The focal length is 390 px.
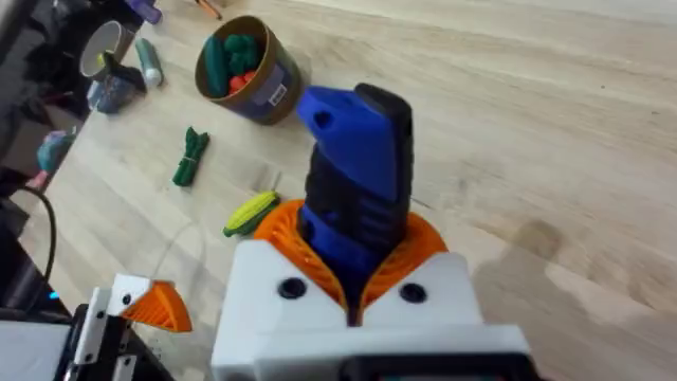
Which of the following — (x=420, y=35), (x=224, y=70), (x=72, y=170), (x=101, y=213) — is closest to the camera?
(x=420, y=35)

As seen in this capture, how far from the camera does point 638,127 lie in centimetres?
38.6

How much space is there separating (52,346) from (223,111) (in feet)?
1.378

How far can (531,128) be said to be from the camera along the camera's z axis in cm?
43.2

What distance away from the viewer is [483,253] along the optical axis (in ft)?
1.364

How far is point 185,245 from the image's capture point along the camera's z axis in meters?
0.619

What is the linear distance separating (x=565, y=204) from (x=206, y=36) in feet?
2.267

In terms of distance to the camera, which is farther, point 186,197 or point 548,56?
point 186,197

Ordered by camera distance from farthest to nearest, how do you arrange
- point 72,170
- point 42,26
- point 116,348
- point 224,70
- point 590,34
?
point 42,26 > point 72,170 > point 224,70 > point 590,34 > point 116,348

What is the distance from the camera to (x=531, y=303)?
382 mm

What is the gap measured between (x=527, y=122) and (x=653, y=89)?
0.118 m

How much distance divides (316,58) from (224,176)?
23.8 cm

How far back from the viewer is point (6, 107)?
2614 mm

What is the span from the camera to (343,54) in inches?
23.16

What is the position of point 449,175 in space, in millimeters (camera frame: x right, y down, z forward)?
(125, -11, 458)

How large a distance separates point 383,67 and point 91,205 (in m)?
0.632

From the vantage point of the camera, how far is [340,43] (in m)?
0.598

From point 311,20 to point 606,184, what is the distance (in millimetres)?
488

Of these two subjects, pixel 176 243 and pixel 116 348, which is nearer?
pixel 116 348

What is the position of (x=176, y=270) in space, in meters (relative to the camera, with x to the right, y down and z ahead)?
(-0.264, 0.136, 0.612)

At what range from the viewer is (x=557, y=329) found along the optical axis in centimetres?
36.6

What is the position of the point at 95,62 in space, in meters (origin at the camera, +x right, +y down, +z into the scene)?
(-0.600, -0.296, 0.938)

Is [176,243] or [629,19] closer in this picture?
[629,19]
